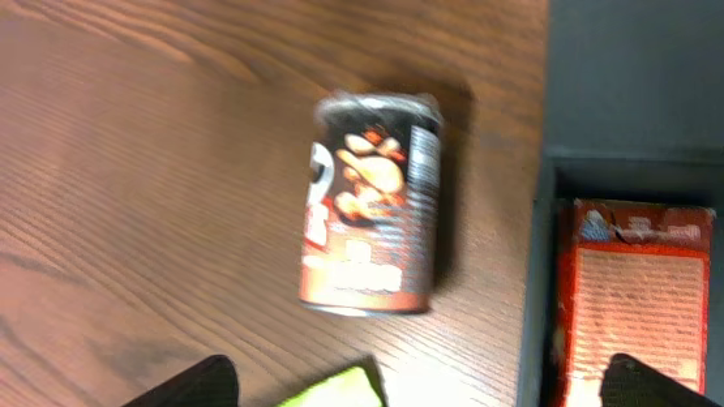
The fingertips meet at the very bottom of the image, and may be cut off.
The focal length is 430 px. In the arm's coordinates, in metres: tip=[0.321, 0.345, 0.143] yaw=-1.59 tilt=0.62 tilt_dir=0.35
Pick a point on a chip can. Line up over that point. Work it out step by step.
Chip can: pixel (375, 155)
Spot straight below the gripper: (480, 333)
Error right in the image ≈ -0.040 m
Error up in the image ≈ 0.084 m
Image right, in the arm's axes = (cos(yaw), sin(yaw)) = (cos(-1.59), sin(-1.59)) = (-0.019, -1.000)
Image up, in the arm's axes = (-sin(yaw), cos(yaw)) = (1.000, -0.019)
Move = error right × image right + error up × image up = -0.040 × (-0.019, -1.000) + 0.084 × (1.000, -0.019) = (0.085, 0.038) m
Target = tip + move = (0.321, 0.345) + (0.085, 0.038) = (0.406, 0.383) m
Length of the move = √(0.085² + 0.038²) = 0.093 m
Lined up already (within 0.02 m)? 0.093 ≥ 0.02, so no
